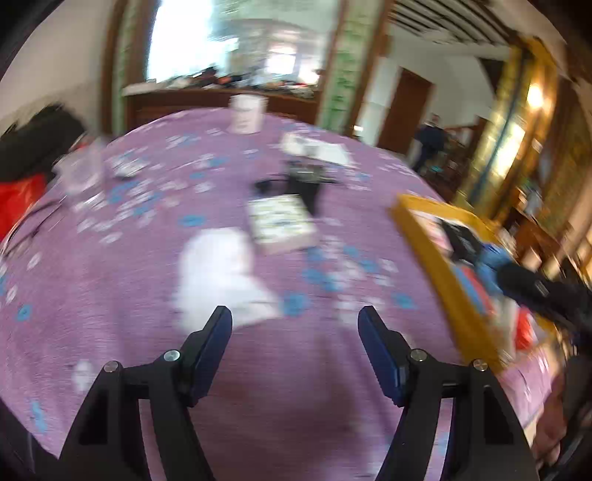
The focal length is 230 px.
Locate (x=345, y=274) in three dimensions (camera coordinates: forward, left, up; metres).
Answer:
(0.237, -0.053, -0.027)

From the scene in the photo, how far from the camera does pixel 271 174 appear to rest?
0.38 metres

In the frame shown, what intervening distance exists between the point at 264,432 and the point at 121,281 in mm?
173

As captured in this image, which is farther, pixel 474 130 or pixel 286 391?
pixel 474 130

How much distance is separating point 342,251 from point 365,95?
4.412 feet

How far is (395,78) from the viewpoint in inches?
134.43

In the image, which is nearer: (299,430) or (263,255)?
(299,430)

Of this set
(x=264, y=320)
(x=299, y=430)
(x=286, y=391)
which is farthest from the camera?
(x=264, y=320)

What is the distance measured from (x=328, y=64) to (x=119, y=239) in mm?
1368

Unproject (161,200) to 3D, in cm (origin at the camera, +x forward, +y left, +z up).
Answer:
(26.4, 18.1, 6.6)

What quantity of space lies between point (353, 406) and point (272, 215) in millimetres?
195

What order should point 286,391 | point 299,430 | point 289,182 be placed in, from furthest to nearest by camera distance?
point 289,182, point 286,391, point 299,430

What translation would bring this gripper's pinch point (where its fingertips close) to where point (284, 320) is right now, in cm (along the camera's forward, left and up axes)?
(4.6, 0.8, -2.3)

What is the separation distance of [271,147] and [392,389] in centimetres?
53.7

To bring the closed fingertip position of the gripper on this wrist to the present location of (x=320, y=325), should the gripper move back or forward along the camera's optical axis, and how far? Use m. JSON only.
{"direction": "forward", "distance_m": 0.049}

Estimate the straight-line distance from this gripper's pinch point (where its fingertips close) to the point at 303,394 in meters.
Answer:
0.07

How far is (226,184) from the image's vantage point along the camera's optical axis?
329 mm

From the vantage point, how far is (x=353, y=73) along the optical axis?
43.24 inches

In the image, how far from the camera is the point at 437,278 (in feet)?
0.78

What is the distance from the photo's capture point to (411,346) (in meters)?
0.18

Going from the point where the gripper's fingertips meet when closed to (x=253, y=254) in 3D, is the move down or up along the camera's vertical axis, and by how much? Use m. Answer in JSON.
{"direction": "up", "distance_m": 0.030}

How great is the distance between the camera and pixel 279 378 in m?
0.14

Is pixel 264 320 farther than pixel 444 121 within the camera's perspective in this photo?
No

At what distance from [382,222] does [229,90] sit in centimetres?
117.9

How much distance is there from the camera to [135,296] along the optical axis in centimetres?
15.6

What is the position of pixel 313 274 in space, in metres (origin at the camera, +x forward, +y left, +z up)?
(0.226, -0.018, -0.025)

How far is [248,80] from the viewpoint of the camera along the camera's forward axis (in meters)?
1.09
